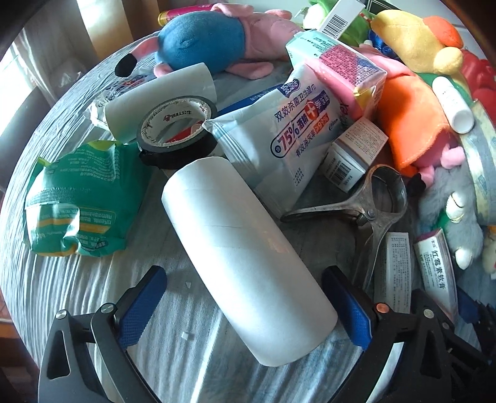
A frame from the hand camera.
Could you estimate how far the white roll near x=244, y=257 is from the camera? Report lengths in millimetres. Tell me briefly.
In this image, the depth of the white roll near x=244, y=257 is roughly 72mm.
Would you mind estimating how wide the white roll near x=244, y=257 is? Report lengths in millimetres. Tell me briefly.
Edge to edge, the white roll near x=244, y=257 spans 41mm.
